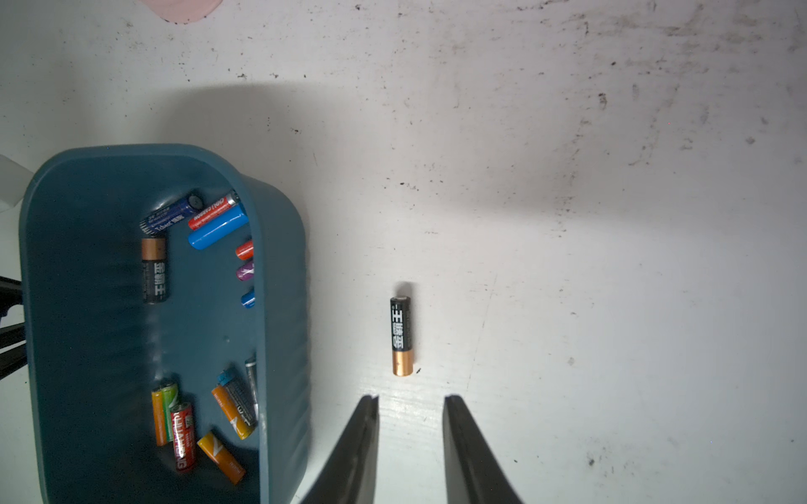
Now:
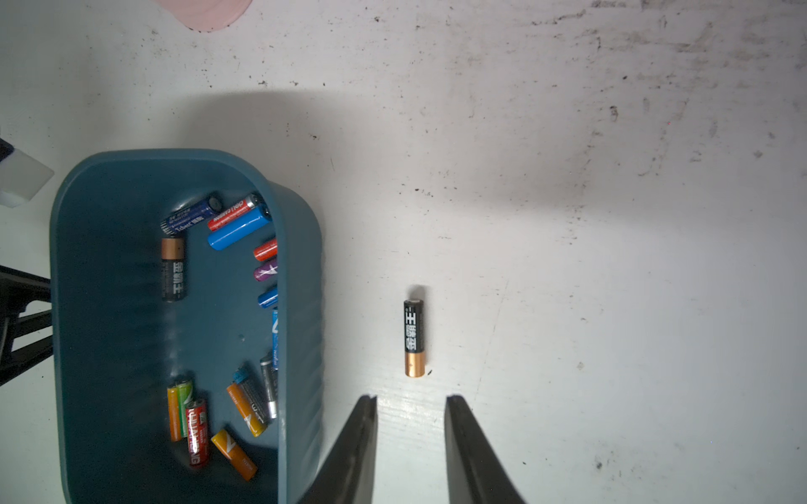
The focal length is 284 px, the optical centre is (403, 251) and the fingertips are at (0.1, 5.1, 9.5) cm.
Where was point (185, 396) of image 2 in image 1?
[170, 400]
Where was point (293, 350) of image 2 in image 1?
[274, 351]
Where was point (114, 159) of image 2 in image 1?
[85, 156]
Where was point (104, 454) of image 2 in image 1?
[85, 461]
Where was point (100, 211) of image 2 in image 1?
[73, 210]
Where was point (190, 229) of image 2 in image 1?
[171, 228]
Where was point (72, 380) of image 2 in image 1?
[49, 384]
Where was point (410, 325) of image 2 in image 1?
[397, 323]
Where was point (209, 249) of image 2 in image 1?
[190, 249]
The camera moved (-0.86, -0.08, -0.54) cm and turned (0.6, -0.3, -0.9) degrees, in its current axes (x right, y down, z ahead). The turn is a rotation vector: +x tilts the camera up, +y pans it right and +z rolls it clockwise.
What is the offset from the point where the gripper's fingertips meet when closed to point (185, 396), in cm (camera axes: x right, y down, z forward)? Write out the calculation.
Match in image 1: (170, 400)
Lens distortion: small
Without the rotation = (170, 400) rotated by (-0.6, 0.3, 0.9) degrees = (169, 399)
Disparity in x = 169 − 185 = -16 px
Pixels from centre = 169 − 403 = -234 px
Depth = (focal length × move right − pixels from centre × move ahead) ÷ disparity = (284 × (-0.86) − (-234) × (-0.54)) ÷ (-16) = (-244.24 − 126.36) ÷ (-16) = -370.6 ÷ (-16) = 23.2 cm
Right of the camera ≈ -18.0 cm
Down from the camera ≈ 11.1 cm
Offset = (right, down, depth) − fingertips = (-18.0, 11.1, 23.2) − (0.1, 5.1, 9.5) = (-18.1, 6.0, 13.7) cm
Would the fingertips close on that exact spot? no
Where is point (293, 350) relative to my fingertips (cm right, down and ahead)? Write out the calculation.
Match in image 1: (274, 351)
Lens distortion: small
Without the rotation = (274, 351) rotated by (-0.6, 0.3, 0.9) degrees = (274, 352)
Disparity in x = 274 − 293 = -19 px
Pixels from centre = 274 − 403 = -129 px
Depth = (focal length × move right − pixels from centre × move ahead) ÷ disparity = (284 × (-0.86) − (-129) × (-0.54)) ÷ (-19) = (-244.24 − 69.66) ÷ (-19) = -313.9 ÷ (-19) = 16.5 cm
Right of the camera ≈ -6.4 cm
Down from the camera ≈ 5.4 cm
Offset = (right, down, depth) − fingertips = (-6.4, 5.4, 16.5) − (0.1, 5.1, 9.5) = (-6.5, 0.3, 7.0) cm
Would the fingertips close on that exact spot? no
